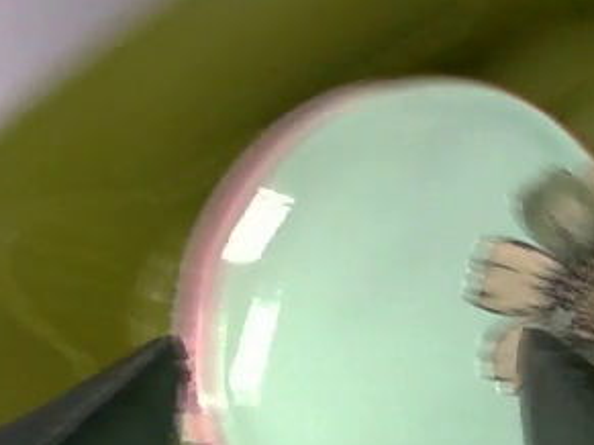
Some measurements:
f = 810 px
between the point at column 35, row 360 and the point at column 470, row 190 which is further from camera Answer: the point at column 35, row 360
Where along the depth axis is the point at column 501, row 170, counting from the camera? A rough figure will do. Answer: approximately 12 inches
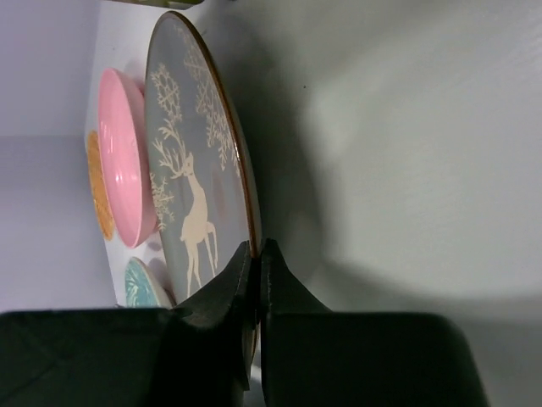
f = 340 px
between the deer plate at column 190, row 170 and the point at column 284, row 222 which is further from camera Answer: the deer plate at column 190, row 170
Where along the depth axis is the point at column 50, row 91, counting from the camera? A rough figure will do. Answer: approximately 24 inches
